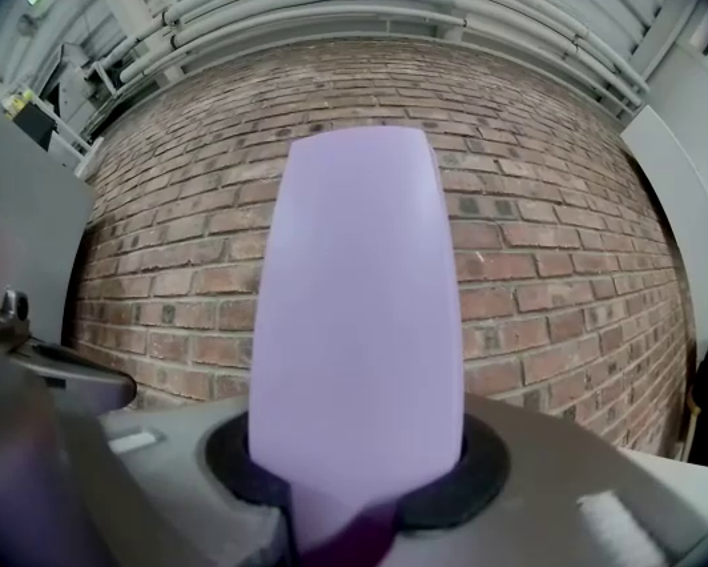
(1) Range to the surface at [282, 334]?
Solution: 6.5 cm
(2) How far away does the surface at [375, 274] sit from the point where this was shot?
Solution: 6.5 cm
(3) What's the camera depth reading for the surface at [233, 168]?
Solution: 37.1 cm
(4) What's the length of the vector from the surface at [282, 334] to the surface at [312, 242]?
Solution: 3.4 cm
(5) Let me know the depth of the surface at [308, 415].
Solution: 5.8 cm
(6) Estimate the camera's range to the surface at [507, 119].
Solution: 40.6 cm
